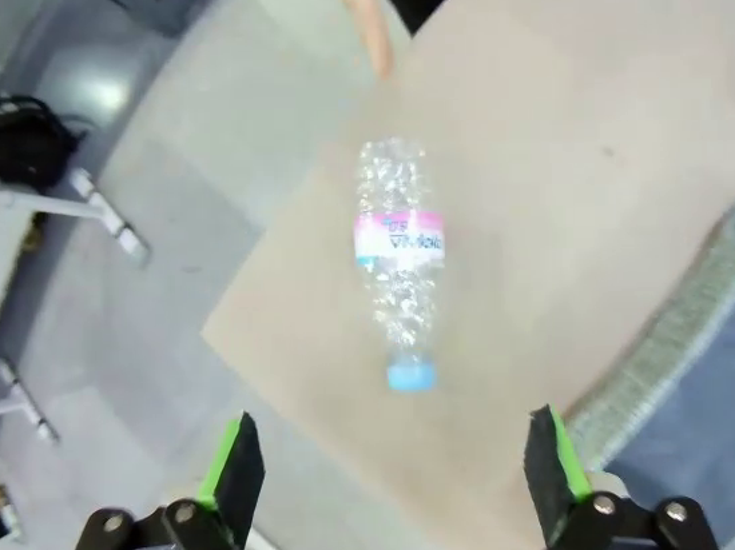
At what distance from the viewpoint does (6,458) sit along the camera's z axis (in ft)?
6.082

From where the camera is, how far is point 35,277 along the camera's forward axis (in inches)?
67.47

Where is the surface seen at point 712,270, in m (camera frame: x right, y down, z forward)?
(0.226, -0.006, 0.261)

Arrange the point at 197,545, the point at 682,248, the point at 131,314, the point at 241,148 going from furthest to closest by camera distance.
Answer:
the point at 131,314
the point at 241,148
the point at 682,248
the point at 197,545

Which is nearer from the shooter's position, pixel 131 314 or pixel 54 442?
pixel 131 314

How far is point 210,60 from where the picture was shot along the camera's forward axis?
144.6cm

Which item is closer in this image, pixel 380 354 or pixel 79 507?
pixel 380 354

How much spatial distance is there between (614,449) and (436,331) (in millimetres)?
154

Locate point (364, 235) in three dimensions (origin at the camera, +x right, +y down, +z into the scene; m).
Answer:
(-0.002, -0.026, 0.313)

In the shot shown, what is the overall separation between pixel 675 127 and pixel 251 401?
4.371 ft

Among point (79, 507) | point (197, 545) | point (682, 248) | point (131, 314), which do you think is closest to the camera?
point (197, 545)

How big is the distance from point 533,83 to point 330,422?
0.303 meters

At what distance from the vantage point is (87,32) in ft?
5.408

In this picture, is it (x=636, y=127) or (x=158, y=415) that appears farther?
(x=158, y=415)

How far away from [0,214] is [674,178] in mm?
1954

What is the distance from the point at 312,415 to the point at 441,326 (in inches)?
4.99

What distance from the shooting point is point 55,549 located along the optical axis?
1.766 metres

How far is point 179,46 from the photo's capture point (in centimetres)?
148.7

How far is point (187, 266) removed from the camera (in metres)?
1.460

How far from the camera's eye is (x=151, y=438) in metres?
1.520

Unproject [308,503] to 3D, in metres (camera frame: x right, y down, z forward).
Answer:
(-0.181, 0.693, 1.352)

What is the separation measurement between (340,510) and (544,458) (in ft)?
4.505

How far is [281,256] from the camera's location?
0.381 meters
